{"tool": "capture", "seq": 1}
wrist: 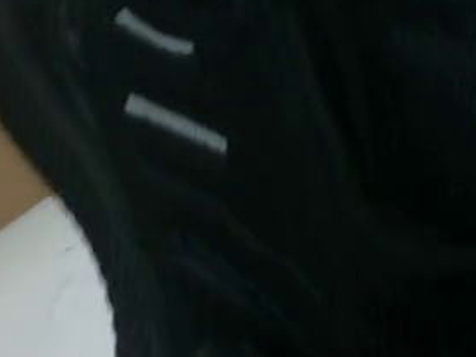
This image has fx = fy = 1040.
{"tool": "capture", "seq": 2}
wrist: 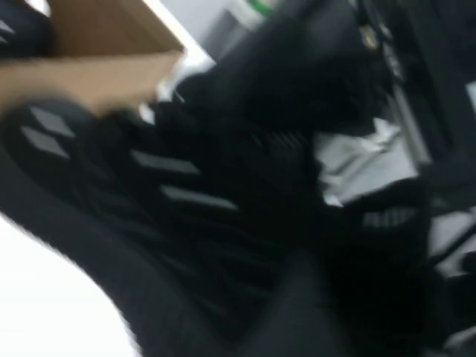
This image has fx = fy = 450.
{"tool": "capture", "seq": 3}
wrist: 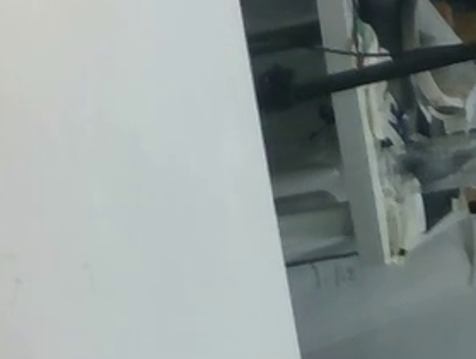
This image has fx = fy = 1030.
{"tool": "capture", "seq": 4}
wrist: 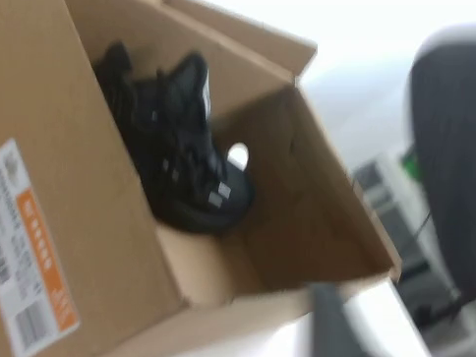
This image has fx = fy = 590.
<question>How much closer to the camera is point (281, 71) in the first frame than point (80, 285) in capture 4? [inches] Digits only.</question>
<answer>5.3</answer>
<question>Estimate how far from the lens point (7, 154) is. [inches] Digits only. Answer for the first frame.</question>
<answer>16.8</answer>
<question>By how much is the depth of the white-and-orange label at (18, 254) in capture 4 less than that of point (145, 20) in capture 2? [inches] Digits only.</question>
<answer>5.6</answer>
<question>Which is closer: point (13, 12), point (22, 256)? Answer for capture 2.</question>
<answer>point (22, 256)</answer>
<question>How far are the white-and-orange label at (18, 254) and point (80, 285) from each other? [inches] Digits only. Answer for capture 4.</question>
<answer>1.9</answer>
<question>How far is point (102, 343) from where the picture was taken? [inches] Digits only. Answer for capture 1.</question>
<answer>16.5</answer>
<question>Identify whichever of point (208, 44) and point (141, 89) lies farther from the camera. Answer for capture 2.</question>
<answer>point (208, 44)</answer>
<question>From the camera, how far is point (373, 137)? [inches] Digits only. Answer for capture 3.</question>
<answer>51.7</answer>
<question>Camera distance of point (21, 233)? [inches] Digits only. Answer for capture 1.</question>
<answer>18.0</answer>
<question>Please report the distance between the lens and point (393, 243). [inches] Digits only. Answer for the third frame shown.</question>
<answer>52.6</answer>
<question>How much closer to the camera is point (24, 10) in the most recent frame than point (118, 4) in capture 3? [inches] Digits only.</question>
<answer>9.9</answer>
